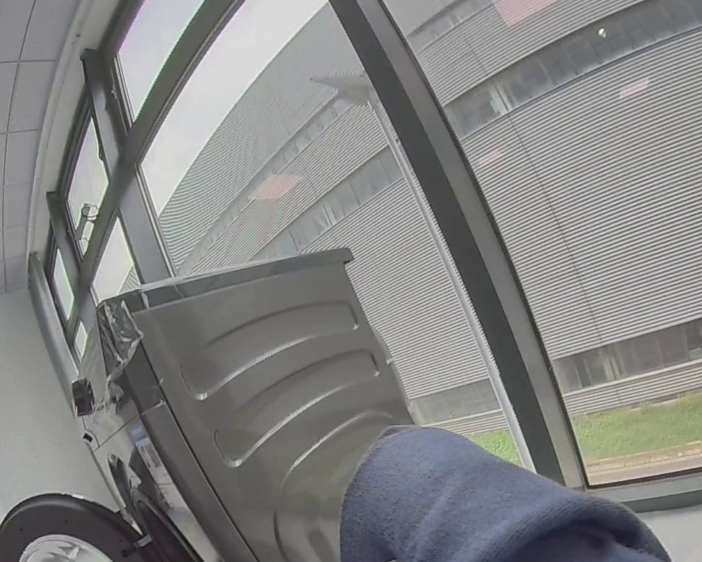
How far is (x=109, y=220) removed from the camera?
224.9 cm

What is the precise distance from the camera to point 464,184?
2.664 feet

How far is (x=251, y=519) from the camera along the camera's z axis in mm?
351

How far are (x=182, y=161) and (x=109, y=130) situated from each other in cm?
73.0

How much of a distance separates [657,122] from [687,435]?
72.1cm

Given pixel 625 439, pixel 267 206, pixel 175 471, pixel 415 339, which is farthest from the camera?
pixel 267 206

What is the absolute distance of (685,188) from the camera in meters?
0.58

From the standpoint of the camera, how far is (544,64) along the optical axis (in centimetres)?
73.1

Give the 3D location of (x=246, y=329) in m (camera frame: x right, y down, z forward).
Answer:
(-0.130, 0.057, 0.460)

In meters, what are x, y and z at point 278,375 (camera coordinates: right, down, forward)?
(-0.093, 0.116, 0.462)

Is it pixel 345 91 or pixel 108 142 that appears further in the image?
pixel 108 142

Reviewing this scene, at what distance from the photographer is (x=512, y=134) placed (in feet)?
2.62

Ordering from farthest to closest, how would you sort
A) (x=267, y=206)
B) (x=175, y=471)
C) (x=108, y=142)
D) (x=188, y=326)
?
(x=108, y=142) → (x=267, y=206) → (x=188, y=326) → (x=175, y=471)

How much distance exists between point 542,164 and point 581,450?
721 millimetres

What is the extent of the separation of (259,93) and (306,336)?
108.3 centimetres

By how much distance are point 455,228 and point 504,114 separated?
310 mm

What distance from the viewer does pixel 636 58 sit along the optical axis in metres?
0.61

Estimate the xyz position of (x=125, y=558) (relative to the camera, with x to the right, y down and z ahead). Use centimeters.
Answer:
(-49.6, 52.8, 57.9)

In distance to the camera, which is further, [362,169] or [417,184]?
[362,169]

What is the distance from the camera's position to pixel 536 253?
800mm

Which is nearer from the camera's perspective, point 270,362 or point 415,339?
point 270,362

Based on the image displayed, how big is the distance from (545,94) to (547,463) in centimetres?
84.0

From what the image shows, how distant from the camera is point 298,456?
1.401ft
